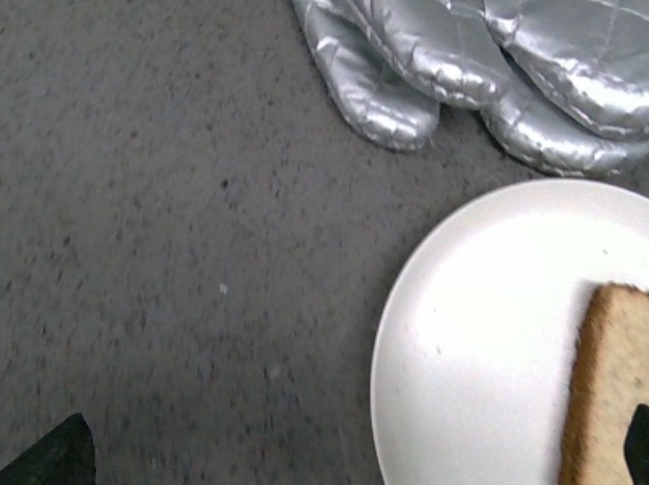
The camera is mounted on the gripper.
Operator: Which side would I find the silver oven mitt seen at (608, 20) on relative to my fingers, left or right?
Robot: right
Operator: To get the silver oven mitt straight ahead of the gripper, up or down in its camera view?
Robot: up
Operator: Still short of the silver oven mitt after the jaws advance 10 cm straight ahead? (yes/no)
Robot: Yes
